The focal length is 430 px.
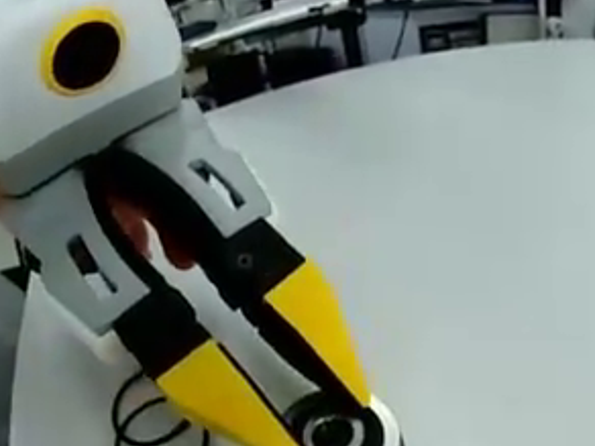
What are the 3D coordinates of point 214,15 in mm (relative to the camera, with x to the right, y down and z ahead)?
(-1029, -2521, 4710)

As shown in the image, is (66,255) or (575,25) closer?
(66,255)

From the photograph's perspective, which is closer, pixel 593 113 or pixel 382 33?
pixel 593 113

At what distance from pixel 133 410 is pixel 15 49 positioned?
0.491ft

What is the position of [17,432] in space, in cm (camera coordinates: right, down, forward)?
(-14.6, 9.8, 16.5)

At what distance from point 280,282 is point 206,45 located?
576 millimetres

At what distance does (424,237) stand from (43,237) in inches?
7.45

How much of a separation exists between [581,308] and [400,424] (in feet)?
0.336

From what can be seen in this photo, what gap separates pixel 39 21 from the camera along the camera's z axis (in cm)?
9.1

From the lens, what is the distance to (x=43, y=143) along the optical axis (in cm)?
11.3

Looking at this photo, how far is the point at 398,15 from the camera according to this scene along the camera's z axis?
189.4 centimetres

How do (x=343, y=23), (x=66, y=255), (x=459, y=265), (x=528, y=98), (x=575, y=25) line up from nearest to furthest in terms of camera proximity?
(x=66, y=255) → (x=459, y=265) → (x=528, y=98) → (x=343, y=23) → (x=575, y=25)

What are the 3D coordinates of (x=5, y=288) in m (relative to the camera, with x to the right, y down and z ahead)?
(-0.235, 0.042, 0.284)

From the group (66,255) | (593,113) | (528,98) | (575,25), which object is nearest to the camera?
(66,255)

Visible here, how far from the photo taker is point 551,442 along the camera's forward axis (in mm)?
114

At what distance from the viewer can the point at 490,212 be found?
0.795 ft

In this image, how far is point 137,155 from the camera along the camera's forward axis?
0.473 feet

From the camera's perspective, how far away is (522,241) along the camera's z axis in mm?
213

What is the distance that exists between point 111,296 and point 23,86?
0.217 feet

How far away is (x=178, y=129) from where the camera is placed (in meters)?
0.153

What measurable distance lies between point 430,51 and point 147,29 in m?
2.165

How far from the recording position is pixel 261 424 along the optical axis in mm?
110
